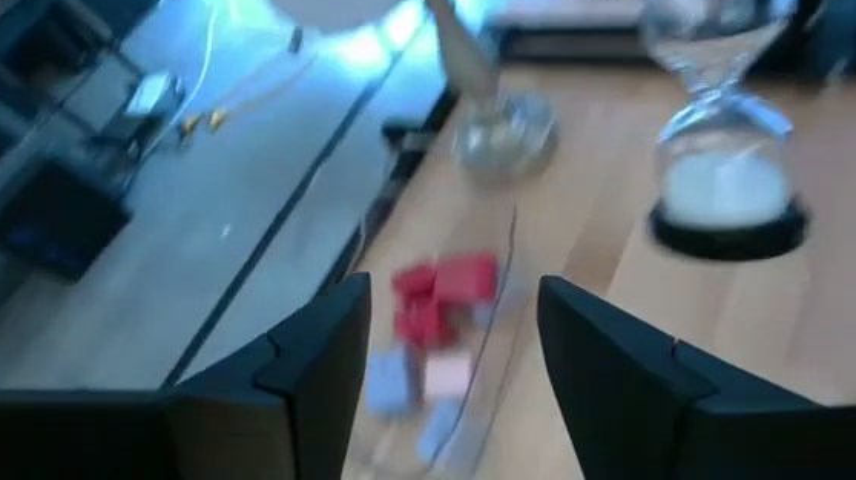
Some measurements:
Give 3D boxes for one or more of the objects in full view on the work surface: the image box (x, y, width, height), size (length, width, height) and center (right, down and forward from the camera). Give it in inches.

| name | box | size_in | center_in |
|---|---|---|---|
| blue block | [416, 399, 47, 66] | [2.4, 0.9, 0.6] | [0.5, 6.8, 18.3] |
| pink block | [423, 350, 49, 50] | [1.7, 1.5, 1.3] | [0.9, 5.1, 18.8] |
| red block | [394, 301, 62, 49] | [1.8, 1.1, 2.4] | [0.1, 3.4, 19.6] |

